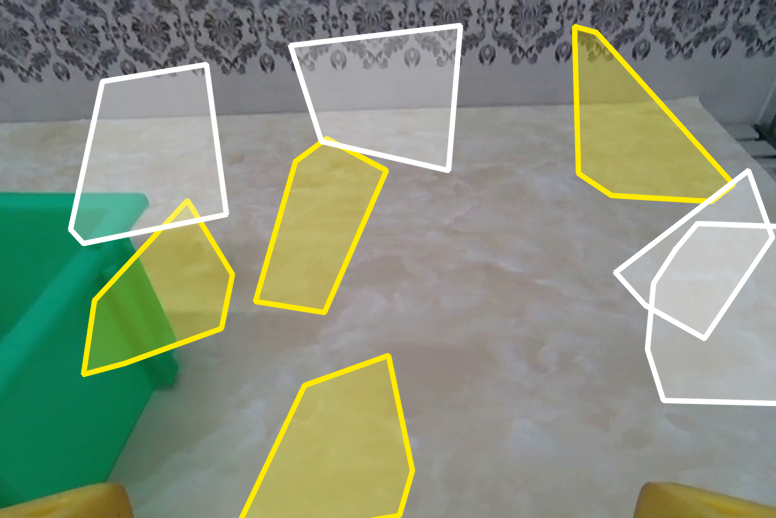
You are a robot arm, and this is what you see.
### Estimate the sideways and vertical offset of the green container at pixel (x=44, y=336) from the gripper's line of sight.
Left by 10.0 cm, up by 0.2 cm.

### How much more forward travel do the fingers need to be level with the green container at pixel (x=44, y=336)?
6.4 cm.

